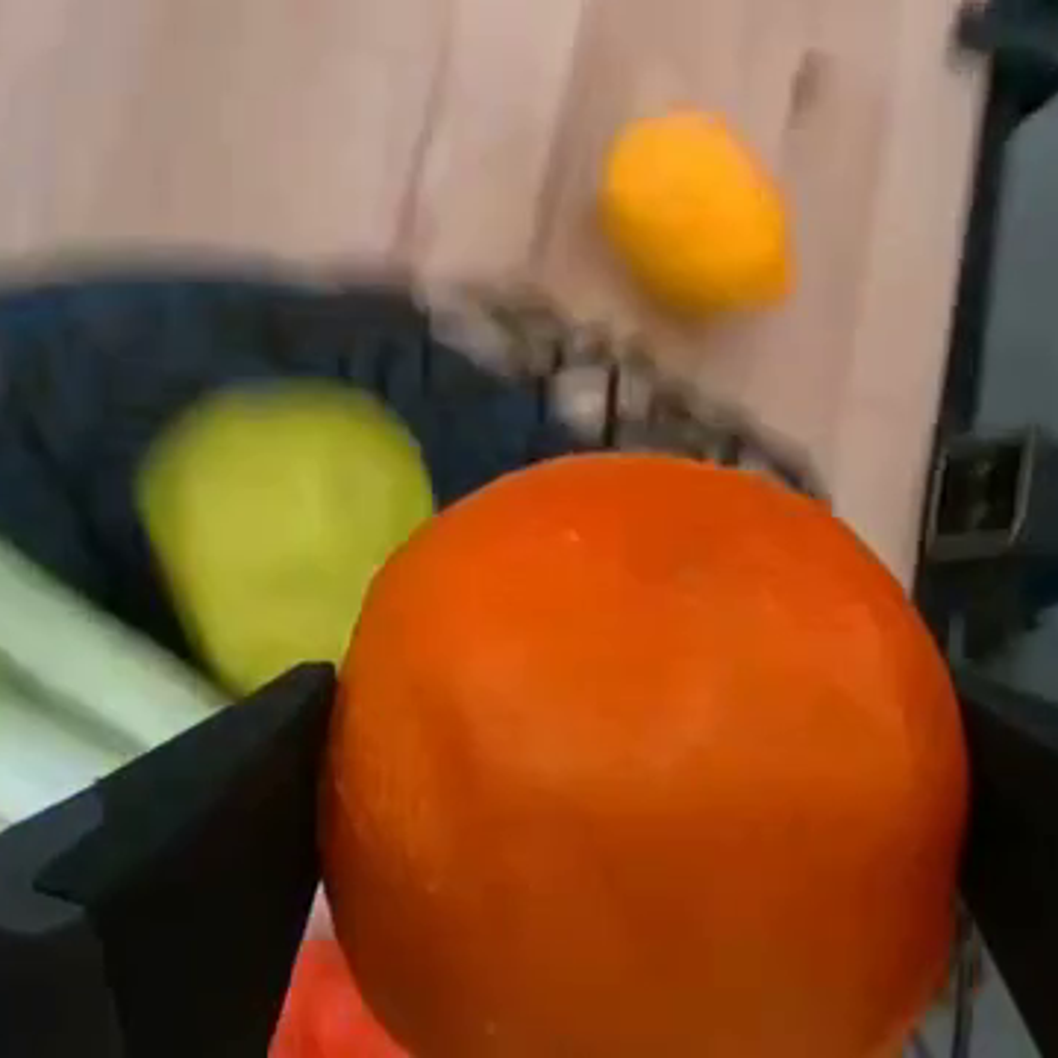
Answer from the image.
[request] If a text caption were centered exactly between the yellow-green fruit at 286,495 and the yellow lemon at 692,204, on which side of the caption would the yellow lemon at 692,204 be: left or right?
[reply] right
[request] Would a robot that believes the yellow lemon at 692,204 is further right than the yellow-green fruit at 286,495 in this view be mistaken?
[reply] no
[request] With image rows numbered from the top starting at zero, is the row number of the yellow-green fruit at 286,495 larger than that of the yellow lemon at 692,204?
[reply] yes
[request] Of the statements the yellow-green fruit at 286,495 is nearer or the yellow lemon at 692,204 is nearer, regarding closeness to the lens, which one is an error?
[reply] the yellow lemon is nearer
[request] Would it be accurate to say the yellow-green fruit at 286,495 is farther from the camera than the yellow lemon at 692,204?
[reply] no
